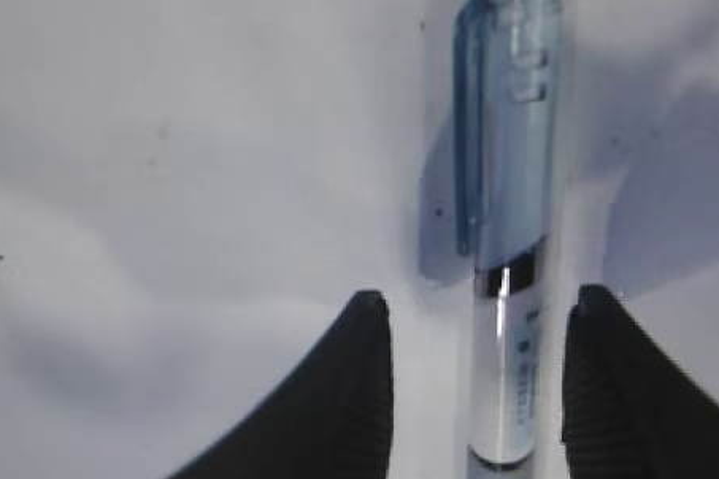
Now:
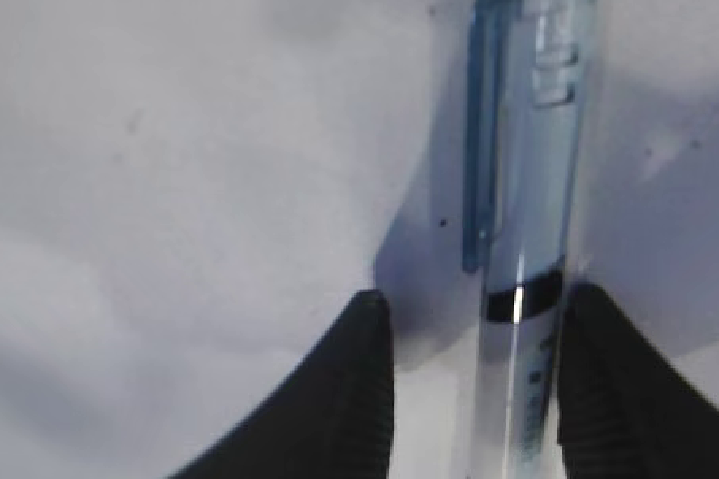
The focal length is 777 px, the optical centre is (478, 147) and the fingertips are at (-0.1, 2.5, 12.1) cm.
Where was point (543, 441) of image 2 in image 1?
[536, 410]
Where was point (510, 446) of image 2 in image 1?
[504, 410]
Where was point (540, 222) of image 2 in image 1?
[522, 202]
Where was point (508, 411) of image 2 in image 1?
[502, 378]
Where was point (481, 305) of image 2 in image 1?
[474, 283]
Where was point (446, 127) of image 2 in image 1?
[437, 123]
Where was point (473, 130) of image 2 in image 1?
[461, 128]
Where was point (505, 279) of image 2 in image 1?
[494, 257]
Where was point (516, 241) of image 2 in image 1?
[502, 222]
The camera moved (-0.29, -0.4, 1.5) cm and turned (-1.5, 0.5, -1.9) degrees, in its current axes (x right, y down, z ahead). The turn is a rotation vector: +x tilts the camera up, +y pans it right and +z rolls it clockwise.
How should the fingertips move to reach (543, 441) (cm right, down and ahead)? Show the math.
Match in image 1: (536, 410)
Lens distortion: small
With the camera's turn undone = (536, 410) rotated by (1.5, -0.5, 1.9) degrees = (520, 389)
Shift in y = 389 - 441 = -52 px
Pixels from centre = 389 - 147 = 242 px
Depth = (focal length × move down - pixels from centre × move ahead) / shift = (777 × (-0.4) - 242 × 1.5) / (-52) = (-310.8 - 363) / (-52) = -673.8 / (-52) = 13.0 cm
Right of the camera = (x - centre x) × depth / focal length = (543 - 478) × 13.0 / 777 = 1.1 cm
Down from the camera = (y - centre y) × depth / focal length = (441 - 147) × 13.0 / 777 = 4.9 cm
From the fingertips = (right, down, depth) - fingertips = (1.1, 4.9, 13.0) - (-0.1, 2.5, 12.1) = (1.2, 2.4, 0.9) cm
Between the fingers? no
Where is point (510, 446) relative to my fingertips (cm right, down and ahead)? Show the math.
Match in image 1: (504, 410)
Lens distortion: small
With the camera's turn undone = (504, 410) rotated by (1.5, -0.5, 1.9) degrees = (489, 388)
Shift in y = 388 - 446 = -58 px
Pixels from centre = 388 - 147 = 241 px
Depth = (focal length × move down - pixels from centre × move ahead) / shift = (777 × (-0.4) - 241 × 1.5) / (-58) = (-310.8 - 361.5) / (-58) = -672.3 / (-58) = 11.6 cm
Right of the camera = (x - centre x) × depth / focal length = (510 - 478) × 11.6 / 777 = 0.5 cm
Down from the camera = (y - centre y) × depth / focal length = (446 - 147) × 11.6 / 777 = 4.5 cm
From the fingertips = (right, down, depth) - fingertips = (0.5, 4.5, 11.6) - (-0.1, 2.5, 12.1) = (0.6, 2.0, -0.5) cm
Between the fingers? maybe
